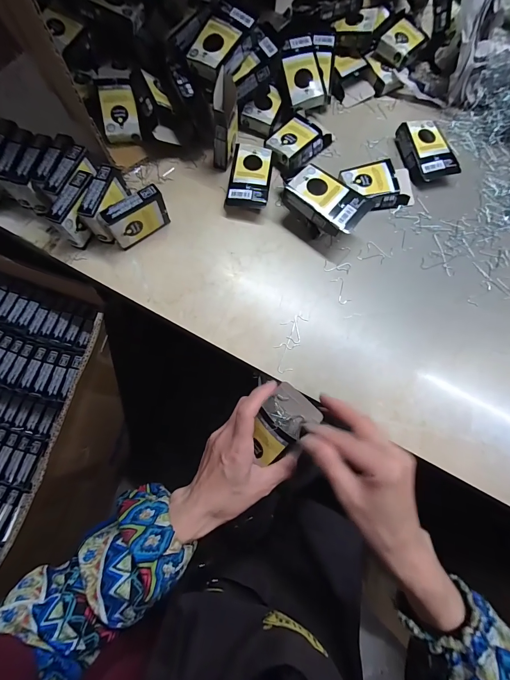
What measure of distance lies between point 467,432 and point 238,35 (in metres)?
0.547

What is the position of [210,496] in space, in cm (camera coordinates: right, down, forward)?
(-4.3, 15.1, 29.7)

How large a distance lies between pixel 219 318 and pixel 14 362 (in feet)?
1.088

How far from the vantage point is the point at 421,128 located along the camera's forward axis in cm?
44.1

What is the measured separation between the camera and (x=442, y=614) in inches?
9.41

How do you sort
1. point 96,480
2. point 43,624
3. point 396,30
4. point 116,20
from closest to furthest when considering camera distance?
point 43,624 < point 116,20 < point 396,30 < point 96,480

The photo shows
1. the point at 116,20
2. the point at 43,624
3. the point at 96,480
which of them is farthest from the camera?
the point at 96,480

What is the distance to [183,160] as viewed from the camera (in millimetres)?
440

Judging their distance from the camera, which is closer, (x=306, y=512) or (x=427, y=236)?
(x=427, y=236)

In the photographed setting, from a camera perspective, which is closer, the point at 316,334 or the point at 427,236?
the point at 316,334

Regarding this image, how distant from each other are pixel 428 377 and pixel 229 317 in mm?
250

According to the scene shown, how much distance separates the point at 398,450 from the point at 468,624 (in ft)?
0.447

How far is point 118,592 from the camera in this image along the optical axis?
0.263m

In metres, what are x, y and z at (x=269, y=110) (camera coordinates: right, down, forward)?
(0.021, -0.329, 0.441)

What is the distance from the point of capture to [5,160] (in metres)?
0.359

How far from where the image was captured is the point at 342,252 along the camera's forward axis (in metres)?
0.409

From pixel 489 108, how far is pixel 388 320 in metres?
0.377

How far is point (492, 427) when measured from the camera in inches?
13.76

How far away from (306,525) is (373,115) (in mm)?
653

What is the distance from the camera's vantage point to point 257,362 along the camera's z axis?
0.363 meters

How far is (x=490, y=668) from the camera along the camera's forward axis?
23.4cm

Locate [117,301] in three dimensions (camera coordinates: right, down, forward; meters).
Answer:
(-0.206, -0.058, 0.460)

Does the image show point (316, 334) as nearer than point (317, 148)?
Yes
